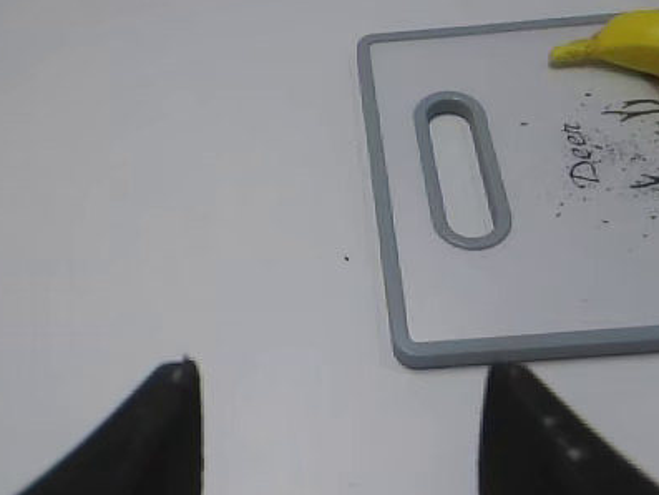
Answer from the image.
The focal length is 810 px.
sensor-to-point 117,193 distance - 44.7 cm
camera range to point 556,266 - 39.8 cm
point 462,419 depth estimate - 36.1 cm
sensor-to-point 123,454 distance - 9.0 cm
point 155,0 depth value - 54.8 cm
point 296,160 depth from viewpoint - 45.5 cm
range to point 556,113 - 45.8 cm
